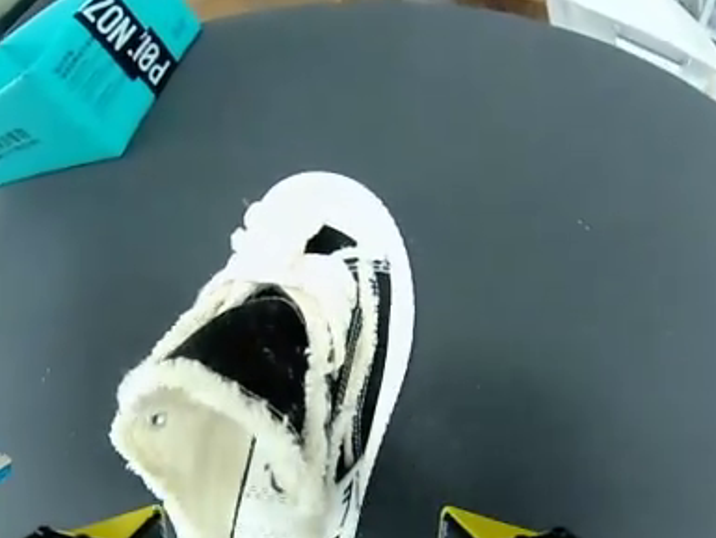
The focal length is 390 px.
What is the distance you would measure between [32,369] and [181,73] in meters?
0.351

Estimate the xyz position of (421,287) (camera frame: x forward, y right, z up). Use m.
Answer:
(0.233, 0.038, -0.010)

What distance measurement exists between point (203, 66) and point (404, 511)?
451 millimetres

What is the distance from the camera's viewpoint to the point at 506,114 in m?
0.278

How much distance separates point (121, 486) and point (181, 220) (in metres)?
0.210

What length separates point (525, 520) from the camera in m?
0.172

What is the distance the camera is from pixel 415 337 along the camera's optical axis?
22.2 centimetres

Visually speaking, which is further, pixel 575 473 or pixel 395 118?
pixel 395 118

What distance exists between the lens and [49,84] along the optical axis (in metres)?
0.228

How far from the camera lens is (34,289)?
0.297 meters

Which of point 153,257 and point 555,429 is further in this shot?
point 153,257

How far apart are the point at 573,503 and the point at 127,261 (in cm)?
36.2

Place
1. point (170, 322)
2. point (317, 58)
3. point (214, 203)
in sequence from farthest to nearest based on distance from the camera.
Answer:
point (317, 58) > point (214, 203) > point (170, 322)

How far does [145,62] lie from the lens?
1.092ft

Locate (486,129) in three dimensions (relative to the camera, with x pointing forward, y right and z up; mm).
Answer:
(274, 98, 109)

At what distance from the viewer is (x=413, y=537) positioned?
17.8cm

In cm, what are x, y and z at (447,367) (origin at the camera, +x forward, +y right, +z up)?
(21.3, 5.2, -5.4)

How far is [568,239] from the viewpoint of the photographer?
9.14 inches

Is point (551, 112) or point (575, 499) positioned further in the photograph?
point (551, 112)

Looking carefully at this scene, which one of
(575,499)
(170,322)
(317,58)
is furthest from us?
(317,58)

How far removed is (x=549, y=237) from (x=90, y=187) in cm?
41.0

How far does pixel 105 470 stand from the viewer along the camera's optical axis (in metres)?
0.215

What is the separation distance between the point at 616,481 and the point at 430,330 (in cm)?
15.1
